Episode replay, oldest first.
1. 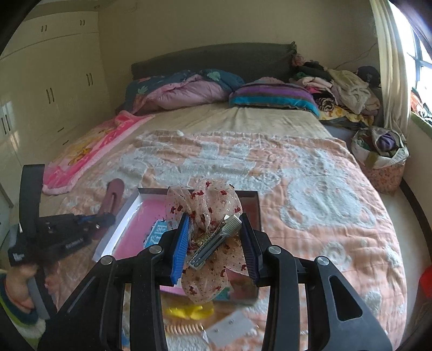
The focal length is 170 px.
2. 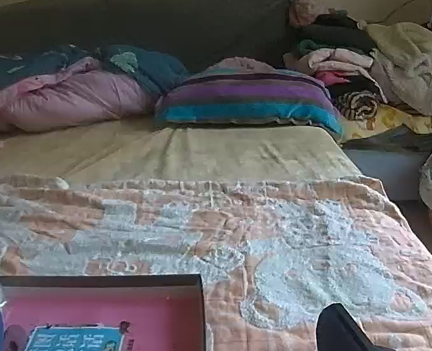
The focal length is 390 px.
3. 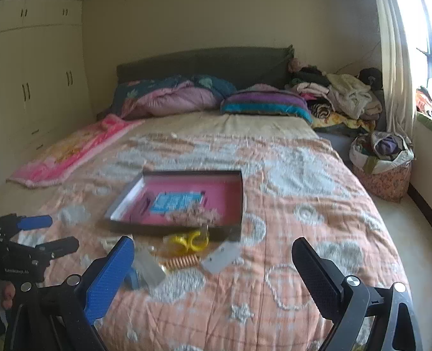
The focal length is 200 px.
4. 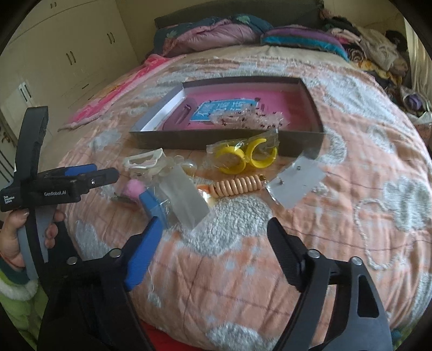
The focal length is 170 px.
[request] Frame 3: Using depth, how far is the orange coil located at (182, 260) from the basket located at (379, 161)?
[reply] Taking depth into account, the orange coil located at (182, 260) and the basket located at (379, 161) are 145.6 cm apart.
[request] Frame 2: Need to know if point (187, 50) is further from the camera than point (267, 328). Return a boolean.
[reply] true
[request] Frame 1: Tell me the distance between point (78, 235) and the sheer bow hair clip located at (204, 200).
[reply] Measured in 3D, the distance from point (78, 235) to the sheer bow hair clip located at (204, 200) is 15.0 cm.
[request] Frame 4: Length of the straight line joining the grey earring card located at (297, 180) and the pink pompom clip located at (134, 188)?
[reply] A straight line from the grey earring card located at (297, 180) to the pink pompom clip located at (134, 188) would be 19.5 cm long.
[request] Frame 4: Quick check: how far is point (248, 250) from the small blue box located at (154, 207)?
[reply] Going straight from point (248, 250) to the small blue box located at (154, 207) covers 10.2 cm.
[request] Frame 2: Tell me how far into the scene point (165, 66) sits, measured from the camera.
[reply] The camera sees point (165, 66) at a depth of 147.0 cm.
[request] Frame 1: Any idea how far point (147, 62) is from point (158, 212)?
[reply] The vector from point (147, 62) to point (158, 212) has a length of 229.1 cm.
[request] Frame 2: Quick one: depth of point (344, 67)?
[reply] The camera's distance to point (344, 67) comes out to 160.6 cm.
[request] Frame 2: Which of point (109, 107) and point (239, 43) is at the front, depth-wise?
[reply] Checking point (109, 107) against point (239, 43), the one with less depth is point (109, 107).
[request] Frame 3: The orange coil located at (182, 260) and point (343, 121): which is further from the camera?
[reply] For the orange coil located at (182, 260) versus point (343, 121), the deeper object is point (343, 121).
